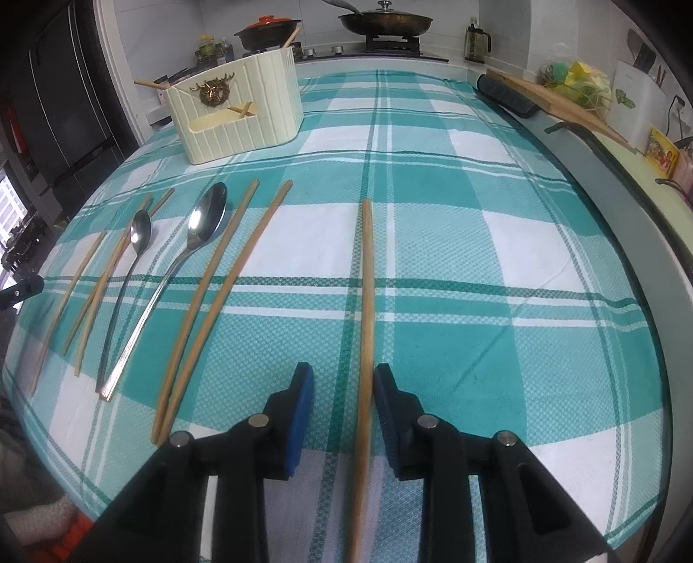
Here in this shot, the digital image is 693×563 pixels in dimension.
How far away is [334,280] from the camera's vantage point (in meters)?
0.163

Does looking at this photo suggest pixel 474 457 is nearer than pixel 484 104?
Yes

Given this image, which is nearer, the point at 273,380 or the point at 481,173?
the point at 273,380

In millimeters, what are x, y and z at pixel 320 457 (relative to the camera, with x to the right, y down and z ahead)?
(-10, 73, 108)

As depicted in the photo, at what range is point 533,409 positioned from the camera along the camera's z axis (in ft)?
0.343

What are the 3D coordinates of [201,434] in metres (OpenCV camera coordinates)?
(-0.075, 0.072, 0.115)

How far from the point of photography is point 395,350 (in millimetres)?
135

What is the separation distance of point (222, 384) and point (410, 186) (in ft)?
0.680

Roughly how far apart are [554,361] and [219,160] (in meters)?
0.397

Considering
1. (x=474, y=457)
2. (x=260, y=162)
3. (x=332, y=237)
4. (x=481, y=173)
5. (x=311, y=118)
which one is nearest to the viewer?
(x=474, y=457)

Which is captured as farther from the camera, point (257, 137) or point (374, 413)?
point (257, 137)

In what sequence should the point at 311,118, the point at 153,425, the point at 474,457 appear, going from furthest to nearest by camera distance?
the point at 311,118, the point at 153,425, the point at 474,457

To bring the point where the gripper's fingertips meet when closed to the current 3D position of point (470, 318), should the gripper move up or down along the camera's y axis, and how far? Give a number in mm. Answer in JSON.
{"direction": "up", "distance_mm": 25}

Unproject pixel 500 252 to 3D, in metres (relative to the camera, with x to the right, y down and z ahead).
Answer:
(0.112, -0.034, 0.163)

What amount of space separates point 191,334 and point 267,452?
0.382ft

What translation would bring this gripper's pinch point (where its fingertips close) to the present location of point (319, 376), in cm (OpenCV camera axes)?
(-1.2, 0.3, 0.1)

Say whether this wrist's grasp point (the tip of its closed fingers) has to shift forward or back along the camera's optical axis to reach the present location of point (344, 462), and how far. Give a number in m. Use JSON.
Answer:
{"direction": "back", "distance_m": 0.024}

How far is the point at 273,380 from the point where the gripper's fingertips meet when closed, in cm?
3.7

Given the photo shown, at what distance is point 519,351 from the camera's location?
124mm

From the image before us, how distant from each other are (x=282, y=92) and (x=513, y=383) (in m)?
0.348

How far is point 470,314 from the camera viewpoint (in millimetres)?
141

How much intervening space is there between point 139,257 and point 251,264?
134 mm

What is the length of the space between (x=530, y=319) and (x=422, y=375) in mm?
80

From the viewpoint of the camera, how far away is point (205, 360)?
140mm

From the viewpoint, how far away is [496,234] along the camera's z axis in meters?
0.172

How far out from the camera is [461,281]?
0.153 meters

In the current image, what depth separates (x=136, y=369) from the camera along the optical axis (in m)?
0.138
